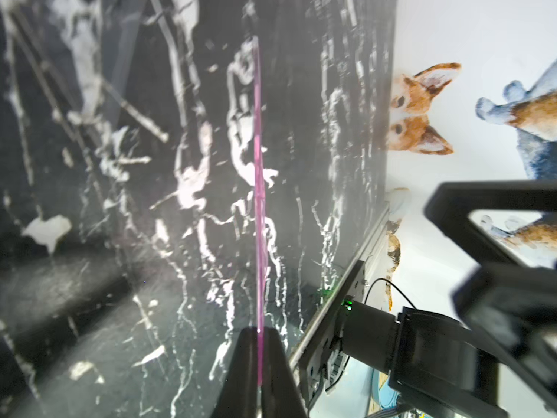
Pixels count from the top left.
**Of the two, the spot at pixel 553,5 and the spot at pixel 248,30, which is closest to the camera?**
The spot at pixel 248,30

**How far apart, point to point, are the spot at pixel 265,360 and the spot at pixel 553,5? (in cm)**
56.2cm

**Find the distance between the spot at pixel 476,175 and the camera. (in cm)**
47.1cm

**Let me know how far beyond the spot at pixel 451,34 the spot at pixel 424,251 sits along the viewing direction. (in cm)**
14.4cm

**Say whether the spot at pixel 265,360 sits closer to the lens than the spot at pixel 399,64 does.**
Yes

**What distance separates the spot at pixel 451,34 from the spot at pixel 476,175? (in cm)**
22.6cm

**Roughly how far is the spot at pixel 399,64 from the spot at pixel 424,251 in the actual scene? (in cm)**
36.0cm

